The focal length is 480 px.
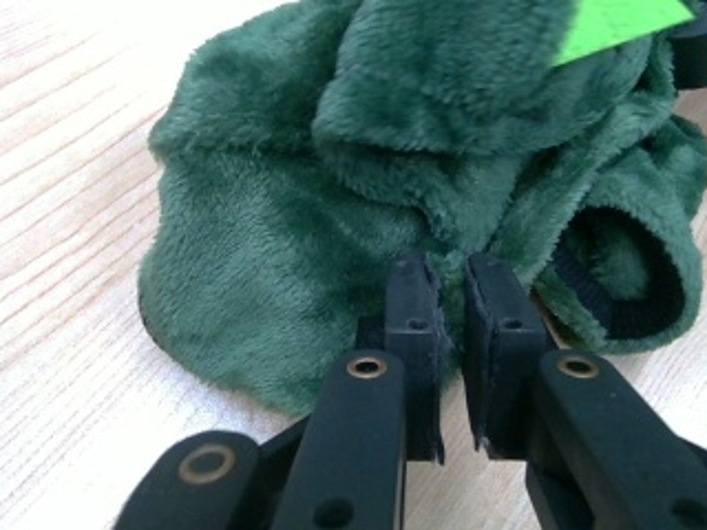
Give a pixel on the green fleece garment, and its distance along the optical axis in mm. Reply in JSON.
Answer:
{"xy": [370, 199], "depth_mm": 106}

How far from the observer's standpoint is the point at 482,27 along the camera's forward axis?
0.098 metres

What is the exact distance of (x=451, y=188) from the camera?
105 millimetres

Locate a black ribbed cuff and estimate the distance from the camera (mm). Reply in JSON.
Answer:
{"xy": [617, 308], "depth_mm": 127}

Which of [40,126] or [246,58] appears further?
[40,126]

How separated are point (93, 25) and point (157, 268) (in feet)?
0.371

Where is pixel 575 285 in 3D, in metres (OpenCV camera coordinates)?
(0.060, 0.006, 0.125)

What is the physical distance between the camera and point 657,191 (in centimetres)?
11.2

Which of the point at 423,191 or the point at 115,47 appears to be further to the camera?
the point at 115,47

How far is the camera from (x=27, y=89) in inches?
6.35

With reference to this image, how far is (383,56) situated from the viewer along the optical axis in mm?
102

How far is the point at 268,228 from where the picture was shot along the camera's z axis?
111 mm

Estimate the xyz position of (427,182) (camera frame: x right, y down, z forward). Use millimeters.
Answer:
(16, -18, 103)

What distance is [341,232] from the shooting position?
0.104 meters

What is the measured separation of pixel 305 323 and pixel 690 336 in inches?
5.08

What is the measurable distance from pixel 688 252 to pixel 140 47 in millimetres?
183

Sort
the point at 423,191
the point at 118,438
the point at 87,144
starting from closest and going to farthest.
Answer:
the point at 423,191, the point at 118,438, the point at 87,144

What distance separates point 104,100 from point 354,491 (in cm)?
16.0

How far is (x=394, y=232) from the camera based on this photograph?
0.355 feet
